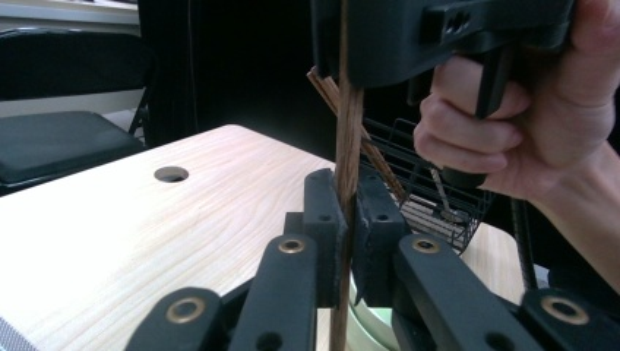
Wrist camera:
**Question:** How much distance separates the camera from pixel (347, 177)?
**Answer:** Roughly 9.0 cm from the viewpoint.

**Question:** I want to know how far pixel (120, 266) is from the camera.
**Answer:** The depth is 31.9 cm.

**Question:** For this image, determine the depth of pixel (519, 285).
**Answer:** Maybe 42.2 cm.

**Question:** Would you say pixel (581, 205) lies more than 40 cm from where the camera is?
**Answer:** no

